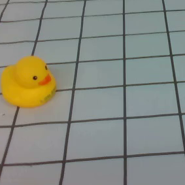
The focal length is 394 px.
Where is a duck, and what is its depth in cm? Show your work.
Position in the image: (28, 82)
Edges: (4, 97), (50, 71)
Apparent span = √((50 − 4)² + (97 − 71)²) = 53 px
Real span ≈ 4.2 cm
Depth = focal length × real span ÷ apparent span = 394 × 4.2 ÷ 53 = 31.2 cm
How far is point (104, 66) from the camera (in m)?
0.369
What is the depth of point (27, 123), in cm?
32.0
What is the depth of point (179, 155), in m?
0.295
